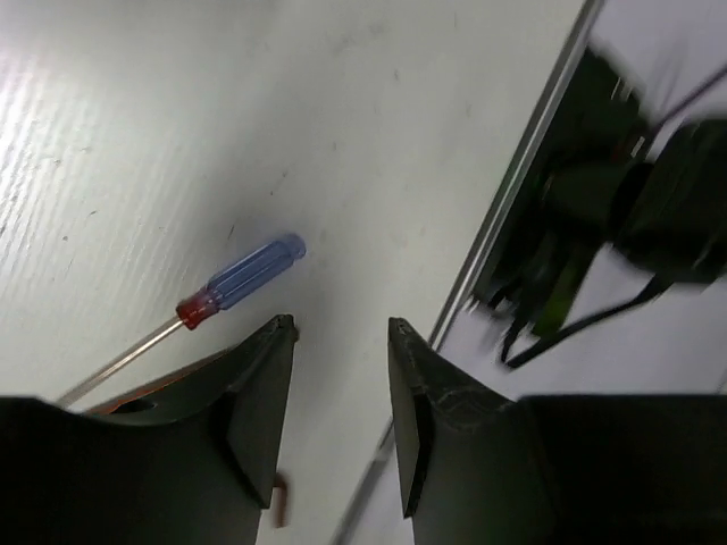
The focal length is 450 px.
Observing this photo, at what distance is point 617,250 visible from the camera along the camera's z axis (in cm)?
26.0

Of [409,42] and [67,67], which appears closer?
[67,67]

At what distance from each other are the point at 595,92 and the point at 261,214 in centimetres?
25.8

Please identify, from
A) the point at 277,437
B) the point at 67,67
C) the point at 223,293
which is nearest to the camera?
the point at 277,437

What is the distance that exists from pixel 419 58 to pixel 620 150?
194 mm

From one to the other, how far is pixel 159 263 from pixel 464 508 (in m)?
0.204

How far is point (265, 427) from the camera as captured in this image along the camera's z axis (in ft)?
0.354

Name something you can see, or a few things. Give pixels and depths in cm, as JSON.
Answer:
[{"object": "metal rail", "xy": [508, 187], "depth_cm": 31.2}]

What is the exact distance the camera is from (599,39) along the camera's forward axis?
1.031ft

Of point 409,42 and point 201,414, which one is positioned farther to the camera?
point 409,42

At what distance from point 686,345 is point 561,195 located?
1.071 ft

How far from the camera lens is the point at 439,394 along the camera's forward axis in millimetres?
82

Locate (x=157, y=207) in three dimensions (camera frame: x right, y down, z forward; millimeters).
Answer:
(-96, -34, 215)

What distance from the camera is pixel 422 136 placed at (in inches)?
10.68

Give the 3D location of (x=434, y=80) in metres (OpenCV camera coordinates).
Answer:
(0.048, -0.118, 0.265)

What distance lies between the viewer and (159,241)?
21.9 cm

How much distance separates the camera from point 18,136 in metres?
0.185

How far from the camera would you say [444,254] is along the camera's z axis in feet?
0.991
